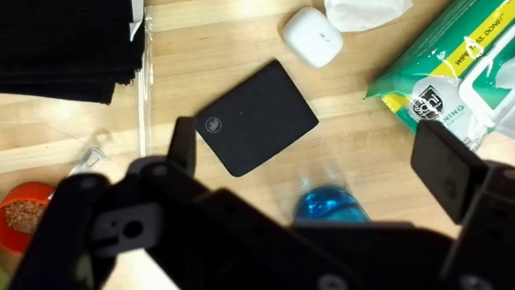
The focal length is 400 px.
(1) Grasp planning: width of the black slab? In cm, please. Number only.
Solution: 11.8
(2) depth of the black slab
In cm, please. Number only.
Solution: 45.2
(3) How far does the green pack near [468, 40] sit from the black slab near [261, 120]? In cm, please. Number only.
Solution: 23.0
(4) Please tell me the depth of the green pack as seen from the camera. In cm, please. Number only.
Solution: 41.3
